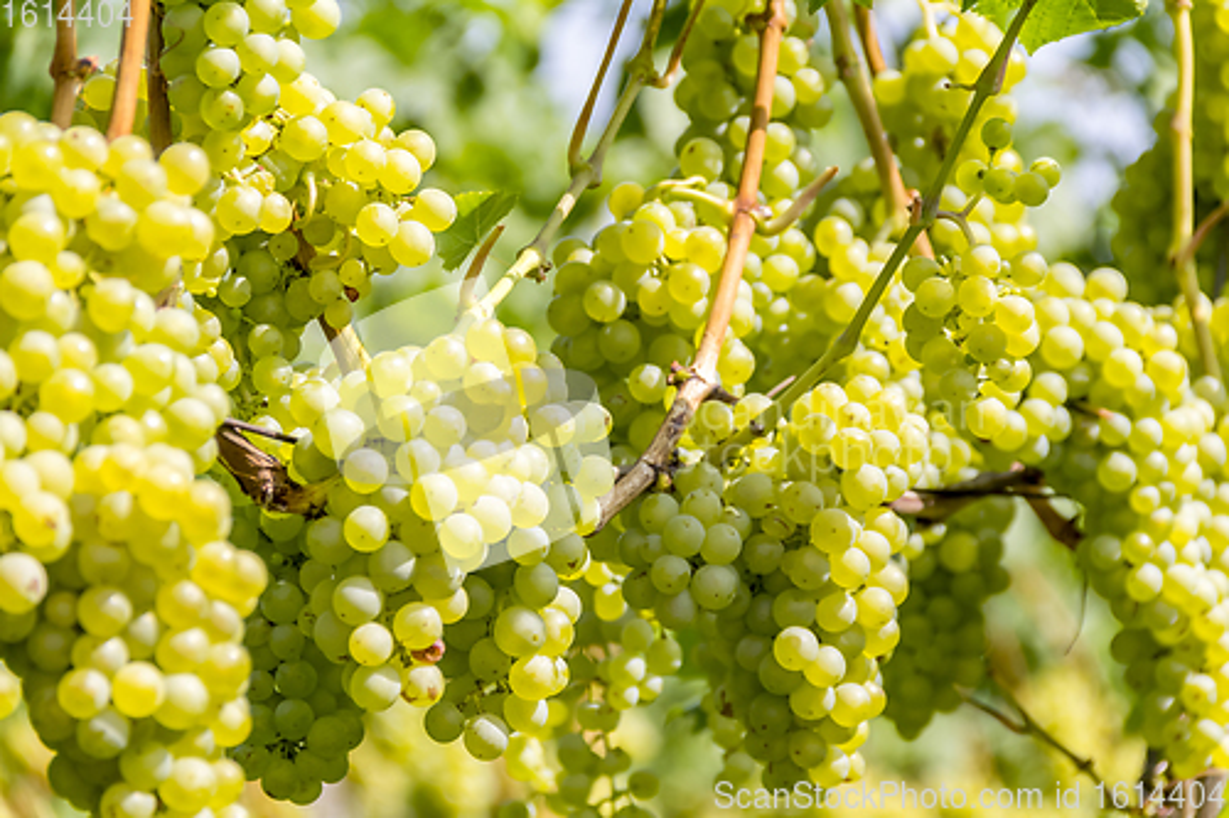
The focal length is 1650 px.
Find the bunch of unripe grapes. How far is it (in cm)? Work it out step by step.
Position in the image: (436, 526)
Opposite edges: (431, 733), (470, 320)
Size in the image = √((470 - 431)² + (733 - 320)²) = 415 px
True size ≈ 14.0 cm
Distance from the camera = focal length × true size / size in the image = 1650 × 14.0 / 415 = 55.7 cm
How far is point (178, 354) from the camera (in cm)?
49.6
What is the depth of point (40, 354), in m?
0.469
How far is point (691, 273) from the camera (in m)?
0.657
